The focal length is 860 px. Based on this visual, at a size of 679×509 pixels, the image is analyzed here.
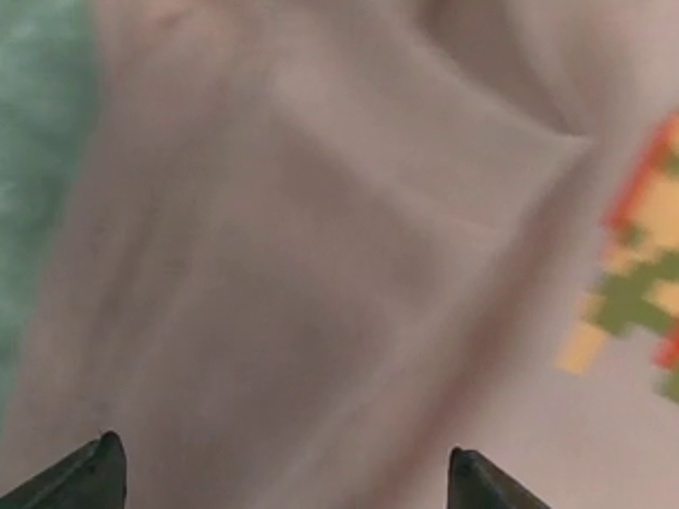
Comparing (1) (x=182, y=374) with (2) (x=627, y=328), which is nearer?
(1) (x=182, y=374)

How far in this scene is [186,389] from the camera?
192 mm

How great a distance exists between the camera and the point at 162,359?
18.8 centimetres

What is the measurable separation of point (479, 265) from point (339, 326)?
38 mm

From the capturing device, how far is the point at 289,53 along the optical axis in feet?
0.576

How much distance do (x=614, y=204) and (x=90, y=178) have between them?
0.127 meters

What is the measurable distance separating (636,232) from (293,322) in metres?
0.093

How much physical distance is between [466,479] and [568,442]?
0.387 feet

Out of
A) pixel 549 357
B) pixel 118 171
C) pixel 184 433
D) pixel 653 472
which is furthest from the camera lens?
pixel 653 472

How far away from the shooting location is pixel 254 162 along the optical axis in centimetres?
18.2

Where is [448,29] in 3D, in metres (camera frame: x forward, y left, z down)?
(0.187, -0.023, -0.047)

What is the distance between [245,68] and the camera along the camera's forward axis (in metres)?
0.174

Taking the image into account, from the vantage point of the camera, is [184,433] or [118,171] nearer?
[118,171]

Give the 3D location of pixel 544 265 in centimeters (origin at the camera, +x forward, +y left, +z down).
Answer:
(21.6, -5.1, 0.3)

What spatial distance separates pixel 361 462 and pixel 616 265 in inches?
3.28

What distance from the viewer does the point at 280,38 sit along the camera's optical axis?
0.174 metres

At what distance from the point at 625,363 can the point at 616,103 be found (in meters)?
0.072

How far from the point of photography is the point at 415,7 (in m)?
0.182

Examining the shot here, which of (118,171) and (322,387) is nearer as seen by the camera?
(118,171)

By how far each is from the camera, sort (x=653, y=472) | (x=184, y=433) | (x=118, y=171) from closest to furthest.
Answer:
1. (x=118, y=171)
2. (x=184, y=433)
3. (x=653, y=472)

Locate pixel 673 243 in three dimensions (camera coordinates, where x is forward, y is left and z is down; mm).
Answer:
(228, -88, -2)

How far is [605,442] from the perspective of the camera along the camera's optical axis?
0.793 ft

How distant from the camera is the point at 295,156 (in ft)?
0.607
